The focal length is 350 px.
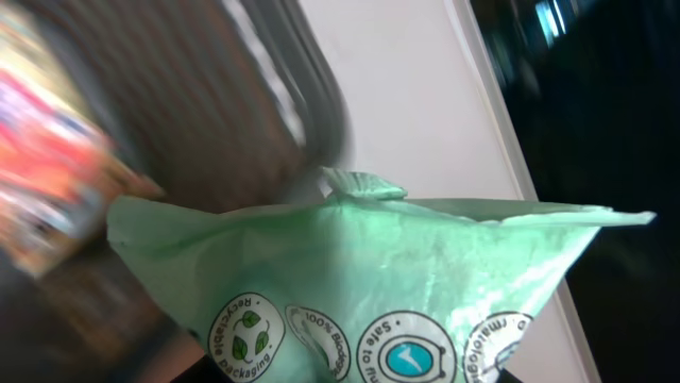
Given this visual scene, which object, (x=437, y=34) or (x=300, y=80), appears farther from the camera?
(x=437, y=34)

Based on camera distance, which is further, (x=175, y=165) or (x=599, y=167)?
(x=599, y=167)

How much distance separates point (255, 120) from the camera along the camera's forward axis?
32.2 centimetres

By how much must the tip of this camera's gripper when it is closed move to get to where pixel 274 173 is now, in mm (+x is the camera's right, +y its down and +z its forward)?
(-65, -51, 243)

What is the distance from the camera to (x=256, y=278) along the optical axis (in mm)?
70

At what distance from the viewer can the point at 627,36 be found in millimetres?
482

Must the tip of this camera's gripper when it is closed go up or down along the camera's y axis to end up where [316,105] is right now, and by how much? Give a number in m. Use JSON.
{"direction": "up", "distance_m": 0.108}

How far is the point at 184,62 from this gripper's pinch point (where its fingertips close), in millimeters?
308

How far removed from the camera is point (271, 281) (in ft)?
0.225

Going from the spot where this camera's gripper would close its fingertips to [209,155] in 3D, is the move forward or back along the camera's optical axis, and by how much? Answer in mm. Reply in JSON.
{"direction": "forward", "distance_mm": 259}

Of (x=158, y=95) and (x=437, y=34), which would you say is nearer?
(x=158, y=95)

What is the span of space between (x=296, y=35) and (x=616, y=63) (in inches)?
19.24

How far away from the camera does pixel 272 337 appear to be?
69mm

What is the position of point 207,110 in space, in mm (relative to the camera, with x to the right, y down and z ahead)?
(-130, -79, 333)

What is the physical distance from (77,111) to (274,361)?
368 millimetres

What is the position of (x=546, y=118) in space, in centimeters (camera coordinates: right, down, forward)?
(33.0, -11.8, 55.3)

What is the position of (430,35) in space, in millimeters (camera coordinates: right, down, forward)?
(136, -240, 528)

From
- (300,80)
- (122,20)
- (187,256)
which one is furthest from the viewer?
(122,20)

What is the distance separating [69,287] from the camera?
33.6 cm

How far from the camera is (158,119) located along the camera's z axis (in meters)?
0.358

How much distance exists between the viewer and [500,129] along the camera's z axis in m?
0.555

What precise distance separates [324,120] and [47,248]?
0.260 meters

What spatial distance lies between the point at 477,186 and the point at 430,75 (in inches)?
8.15

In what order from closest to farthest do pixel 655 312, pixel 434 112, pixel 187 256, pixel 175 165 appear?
pixel 187 256 < pixel 175 165 < pixel 434 112 < pixel 655 312

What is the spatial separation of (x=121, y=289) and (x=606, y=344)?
2.761 feet

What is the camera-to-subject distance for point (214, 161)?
355 millimetres

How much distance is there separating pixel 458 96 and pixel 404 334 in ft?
1.799
